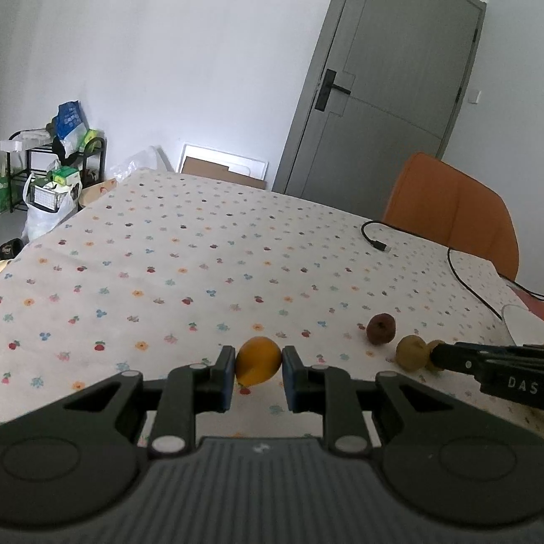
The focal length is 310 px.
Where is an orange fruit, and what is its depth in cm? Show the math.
Pixel: (260, 355)
Opposite edges: (258, 337), (258, 384)
Apparent size = 384 - 337 = 47 px
Actual size ≈ 2.3 cm
Depth = focal length * actual size / apparent size = 310 * 2.3 / 47 = 15.2 cm
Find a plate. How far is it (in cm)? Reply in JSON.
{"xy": [527, 329], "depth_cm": 29.6}
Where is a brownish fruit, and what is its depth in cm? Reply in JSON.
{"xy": [381, 331], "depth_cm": 22.9}
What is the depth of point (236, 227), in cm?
34.4
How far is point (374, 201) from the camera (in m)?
1.67
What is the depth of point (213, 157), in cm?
154.8
